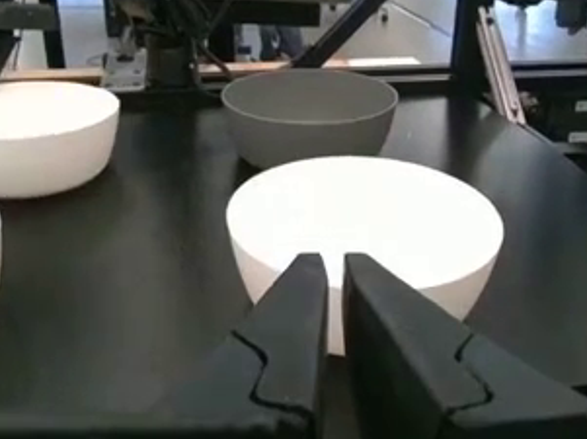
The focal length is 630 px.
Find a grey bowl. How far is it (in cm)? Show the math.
Location: (332, 100)
Endpoints: (230, 125), (396, 104)
Size in the image = √((396 - 230)² + (125 - 104)²) = 167 px
Actual size ≈ 15.2 cm
Depth = focal length · actual size / size in the image = 630 · 15.2 / 167 = 57.3 cm
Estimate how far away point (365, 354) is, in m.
0.086
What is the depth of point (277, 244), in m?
0.407
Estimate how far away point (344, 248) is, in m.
0.428
